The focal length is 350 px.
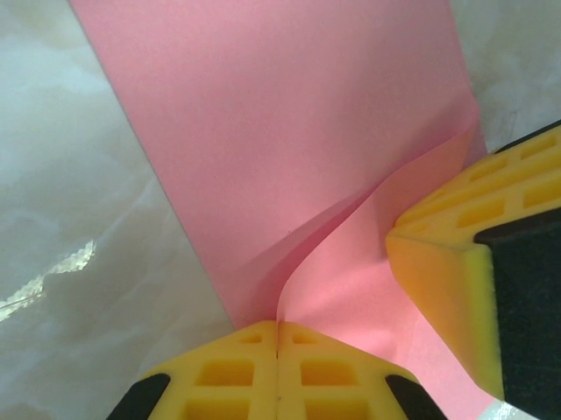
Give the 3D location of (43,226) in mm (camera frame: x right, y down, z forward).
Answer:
(-51, 3, 76)

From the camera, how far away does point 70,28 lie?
2.86 inches

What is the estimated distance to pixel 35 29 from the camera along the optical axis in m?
0.071

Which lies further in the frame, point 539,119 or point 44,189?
point 539,119

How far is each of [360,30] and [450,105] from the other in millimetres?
37

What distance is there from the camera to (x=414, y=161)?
103 millimetres

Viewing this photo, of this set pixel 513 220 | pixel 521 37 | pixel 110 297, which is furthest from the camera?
pixel 521 37

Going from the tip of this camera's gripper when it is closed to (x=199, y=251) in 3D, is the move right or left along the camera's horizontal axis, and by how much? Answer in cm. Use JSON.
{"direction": "left", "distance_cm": 2.0}

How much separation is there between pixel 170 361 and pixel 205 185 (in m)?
0.040

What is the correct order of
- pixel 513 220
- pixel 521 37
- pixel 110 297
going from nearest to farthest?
pixel 513 220, pixel 110 297, pixel 521 37

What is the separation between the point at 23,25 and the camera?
0.070m

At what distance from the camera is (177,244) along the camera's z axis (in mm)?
85

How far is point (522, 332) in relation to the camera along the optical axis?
0.187 feet

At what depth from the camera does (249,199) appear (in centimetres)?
8.8

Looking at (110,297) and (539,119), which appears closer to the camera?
(110,297)

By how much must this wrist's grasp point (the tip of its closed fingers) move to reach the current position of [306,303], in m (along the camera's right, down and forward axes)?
(0.008, -0.009, 0.002)

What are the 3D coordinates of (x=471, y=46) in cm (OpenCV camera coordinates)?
(6.0, -5.1, 10.4)

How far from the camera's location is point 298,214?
0.093 metres

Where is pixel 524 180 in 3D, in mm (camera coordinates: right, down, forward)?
(55, -7, 75)

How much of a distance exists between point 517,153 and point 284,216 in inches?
2.53

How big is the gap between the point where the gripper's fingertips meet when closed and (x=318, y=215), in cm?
3.5

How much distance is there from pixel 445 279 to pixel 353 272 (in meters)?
0.033

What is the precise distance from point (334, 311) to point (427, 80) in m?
0.073

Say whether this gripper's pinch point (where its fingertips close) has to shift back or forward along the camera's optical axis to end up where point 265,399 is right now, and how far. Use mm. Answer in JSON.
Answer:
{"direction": "back", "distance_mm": 38}

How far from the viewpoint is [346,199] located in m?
0.097

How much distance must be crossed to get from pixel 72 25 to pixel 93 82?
1.2 centimetres

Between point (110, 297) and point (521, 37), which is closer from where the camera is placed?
point (110, 297)
